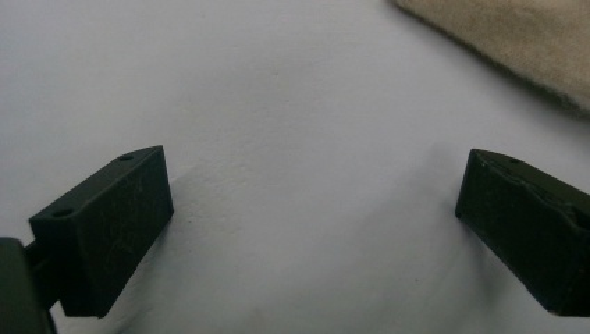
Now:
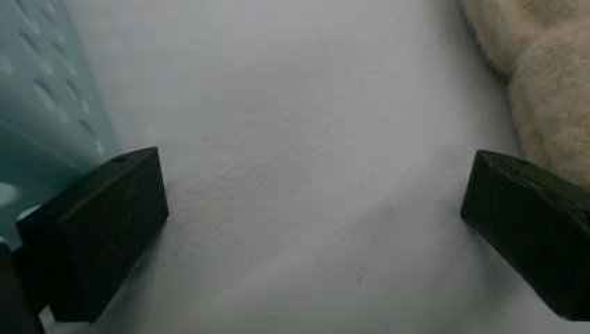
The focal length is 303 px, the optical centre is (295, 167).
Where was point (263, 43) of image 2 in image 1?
[125, 119]
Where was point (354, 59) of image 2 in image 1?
[227, 126]
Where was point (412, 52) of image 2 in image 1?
[293, 109]
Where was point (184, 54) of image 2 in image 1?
[31, 143]
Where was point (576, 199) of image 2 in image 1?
on the gripper
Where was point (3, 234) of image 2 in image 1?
on the gripper
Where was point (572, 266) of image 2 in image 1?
on the gripper
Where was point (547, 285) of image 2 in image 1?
on the gripper
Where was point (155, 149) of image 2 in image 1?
on the gripper
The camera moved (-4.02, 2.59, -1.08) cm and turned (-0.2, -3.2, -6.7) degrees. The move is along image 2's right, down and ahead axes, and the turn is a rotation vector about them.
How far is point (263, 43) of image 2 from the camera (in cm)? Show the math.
Same point in image 1: (125, 119)
Lens distortion: small
Corrected for the turn = (125, 119) rotated by (0.2, 3.2, 6.7) degrees = (153, 101)
Parallax in x = 153 − 263 = -110 px
Pixels from centre = 153 − 295 = -142 px
Depth = (focal length × move right − pixels from centre × move ahead) / parallax = (303 × (-4.02) − (-142) × (-1.08)) / (-110) = (-1218.06 − 153.36) / (-110) = -1371.42 / (-110) = 12.5 cm
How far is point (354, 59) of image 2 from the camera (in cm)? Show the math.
Same point in image 1: (227, 126)
Lens distortion: small
Corrected for the turn = (227, 126) rotated by (0.2, 3.2, 6.7) degrees = (250, 119)
Parallax in x = 250 − 354 = -104 px
Pixels from centre = 250 − 295 = -45 px
Depth = (focal length × move right − pixels from centre × move ahead) / parallax = (303 × (-4.02) − (-45) × (-1.08)) / (-104) = (-1218.06 − 48.6) / (-104) = -1266.66 / (-104) = 12.2 cm
